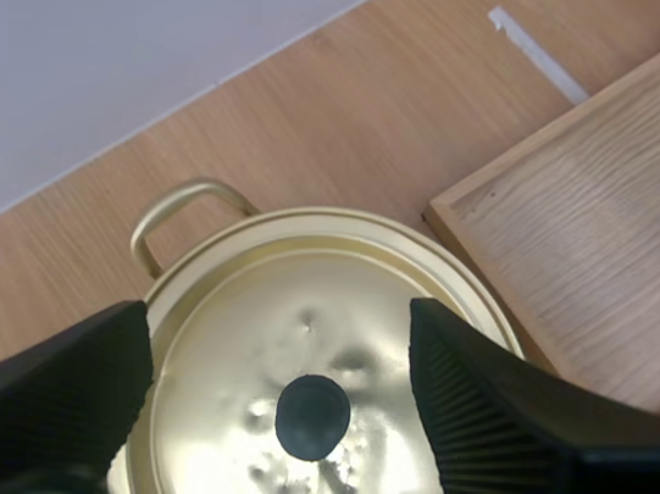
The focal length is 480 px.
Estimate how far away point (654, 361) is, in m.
0.243
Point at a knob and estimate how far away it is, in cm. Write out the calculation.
Pixel: (311, 418)
Opposite edges: (291, 455), (330, 378)
Apparent span = sqrt((330 - 291)**2 + (455 - 378)**2) = 86 px
True span ~ 3.0 cm
Depth = focal length * true span / apparent span = 480 * 3.0 / 86 = 16.7 cm
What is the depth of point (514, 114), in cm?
30.1
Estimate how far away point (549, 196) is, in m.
0.273
